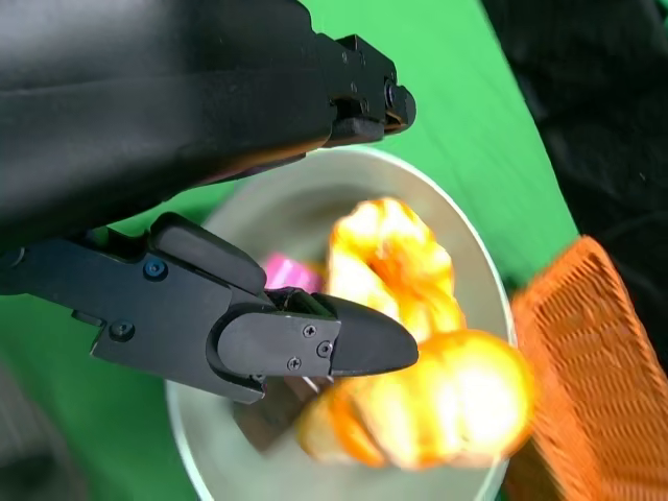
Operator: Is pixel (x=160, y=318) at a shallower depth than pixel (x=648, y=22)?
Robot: yes
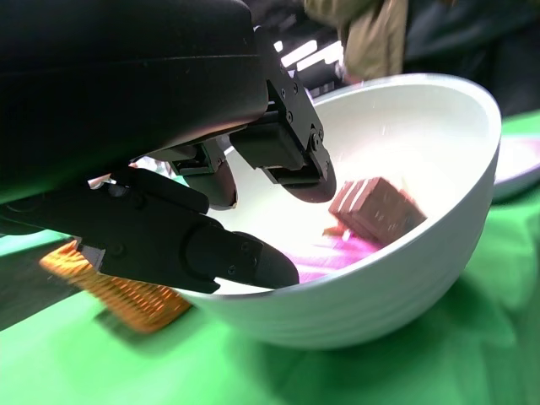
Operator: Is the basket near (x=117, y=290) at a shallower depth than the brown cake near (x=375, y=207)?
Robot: no
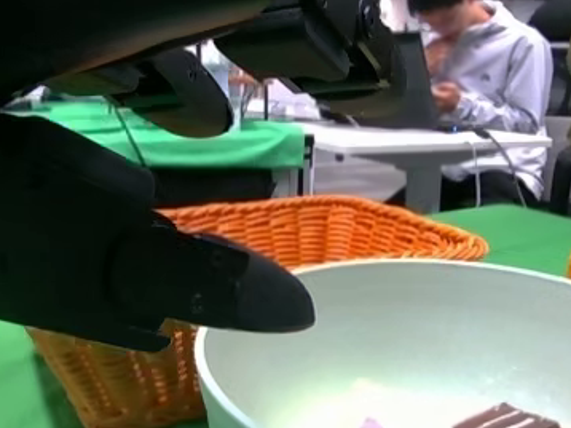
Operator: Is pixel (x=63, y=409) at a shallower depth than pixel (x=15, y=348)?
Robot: yes
